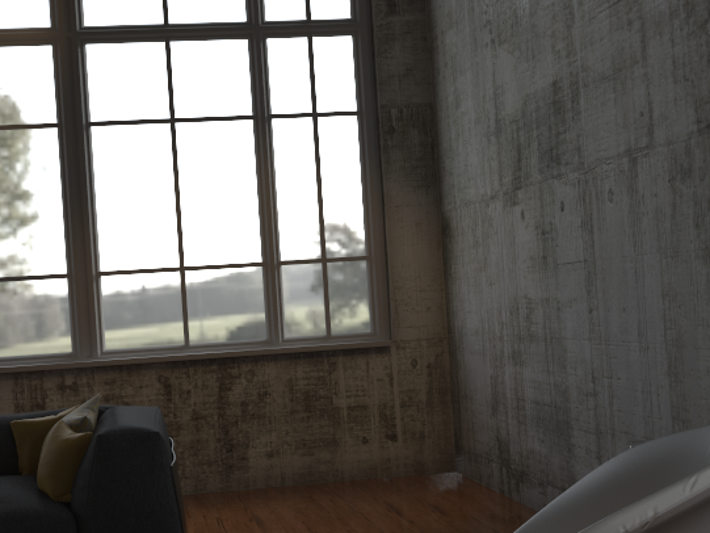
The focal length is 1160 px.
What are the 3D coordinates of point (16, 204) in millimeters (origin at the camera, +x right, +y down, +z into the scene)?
(-2319, -428, 7873)

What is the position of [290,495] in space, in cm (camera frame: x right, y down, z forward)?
(-43, 153, 771)

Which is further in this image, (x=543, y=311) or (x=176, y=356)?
(x=176, y=356)

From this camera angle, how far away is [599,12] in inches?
219

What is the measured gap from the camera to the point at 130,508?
4.53m

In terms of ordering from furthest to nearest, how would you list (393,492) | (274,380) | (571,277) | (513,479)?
(274,380)
(393,492)
(513,479)
(571,277)

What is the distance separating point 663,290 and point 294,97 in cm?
389

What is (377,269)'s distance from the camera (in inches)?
328

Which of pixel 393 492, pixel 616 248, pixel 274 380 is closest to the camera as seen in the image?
pixel 616 248

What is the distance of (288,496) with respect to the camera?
7.66 m

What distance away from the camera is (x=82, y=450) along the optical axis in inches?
184

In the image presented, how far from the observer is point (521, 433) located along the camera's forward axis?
693 cm

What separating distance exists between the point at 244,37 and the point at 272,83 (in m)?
0.37

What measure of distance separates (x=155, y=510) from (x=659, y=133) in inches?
103

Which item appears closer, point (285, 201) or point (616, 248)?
point (616, 248)

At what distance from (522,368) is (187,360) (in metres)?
2.43

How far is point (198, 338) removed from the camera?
26.5 ft

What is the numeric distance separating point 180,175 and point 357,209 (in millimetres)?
1281

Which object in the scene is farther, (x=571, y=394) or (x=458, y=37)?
(x=458, y=37)

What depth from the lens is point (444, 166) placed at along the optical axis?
8.22m

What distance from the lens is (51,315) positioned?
7894mm

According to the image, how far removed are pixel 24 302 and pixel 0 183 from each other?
2.73 ft

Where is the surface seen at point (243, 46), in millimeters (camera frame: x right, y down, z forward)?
(-788, -1546, 8225)
